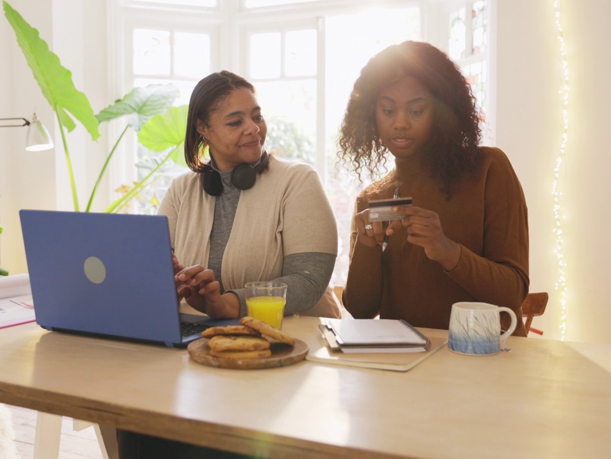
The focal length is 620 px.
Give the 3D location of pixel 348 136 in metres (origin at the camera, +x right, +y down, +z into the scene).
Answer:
(0.13, -0.28, 1.83)

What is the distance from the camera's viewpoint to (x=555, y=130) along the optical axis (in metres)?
3.06

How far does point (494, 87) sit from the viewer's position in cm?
341

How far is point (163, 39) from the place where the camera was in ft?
15.2

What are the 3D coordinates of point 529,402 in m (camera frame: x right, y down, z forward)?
(0.32, 0.25, 0.87)

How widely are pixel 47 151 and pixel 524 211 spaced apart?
3457mm

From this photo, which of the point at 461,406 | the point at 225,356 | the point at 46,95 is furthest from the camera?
the point at 46,95

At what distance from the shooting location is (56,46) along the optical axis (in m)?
4.21

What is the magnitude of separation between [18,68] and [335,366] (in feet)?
13.0

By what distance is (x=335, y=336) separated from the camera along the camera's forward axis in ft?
3.94

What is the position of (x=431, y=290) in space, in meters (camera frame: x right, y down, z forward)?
(0.33, 0.16, 1.61)

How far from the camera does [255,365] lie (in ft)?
3.42

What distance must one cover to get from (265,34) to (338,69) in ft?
2.10

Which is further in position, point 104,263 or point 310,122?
point 310,122

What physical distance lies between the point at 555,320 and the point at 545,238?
16.5 inches

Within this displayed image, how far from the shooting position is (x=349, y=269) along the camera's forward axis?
65.0 inches

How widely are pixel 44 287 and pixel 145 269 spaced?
299mm

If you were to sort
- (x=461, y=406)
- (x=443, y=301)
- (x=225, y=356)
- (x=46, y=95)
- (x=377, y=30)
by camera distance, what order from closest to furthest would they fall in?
(x=461, y=406), (x=225, y=356), (x=443, y=301), (x=46, y=95), (x=377, y=30)

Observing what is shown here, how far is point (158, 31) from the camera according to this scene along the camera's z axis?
15.2 ft

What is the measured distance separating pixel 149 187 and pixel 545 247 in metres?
2.86

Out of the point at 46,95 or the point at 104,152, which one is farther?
the point at 104,152

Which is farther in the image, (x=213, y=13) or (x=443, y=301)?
(x=213, y=13)

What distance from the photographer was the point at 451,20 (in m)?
3.97
